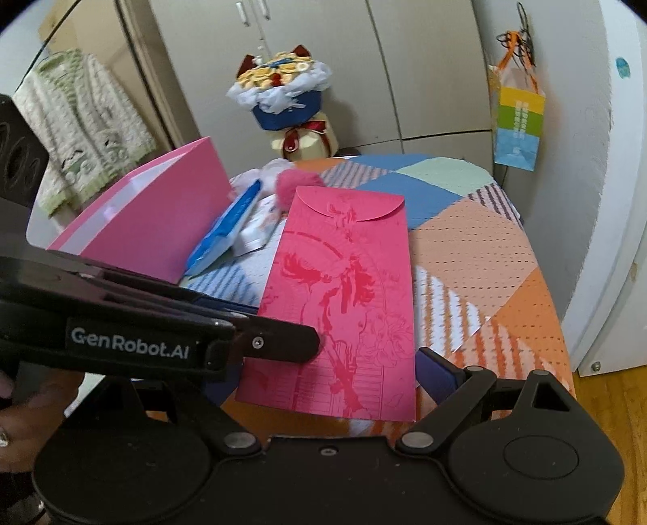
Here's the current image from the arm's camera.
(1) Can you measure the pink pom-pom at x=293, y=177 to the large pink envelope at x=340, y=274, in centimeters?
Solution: I get 20.2cm.
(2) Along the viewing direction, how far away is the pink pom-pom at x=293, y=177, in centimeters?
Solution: Somewhere near 33.2cm.
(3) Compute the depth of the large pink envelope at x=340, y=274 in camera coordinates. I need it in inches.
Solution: The large pink envelope at x=340, y=274 sits about 6.8in away.
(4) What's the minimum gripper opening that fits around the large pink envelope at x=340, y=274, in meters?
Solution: Roughly 0.084m.
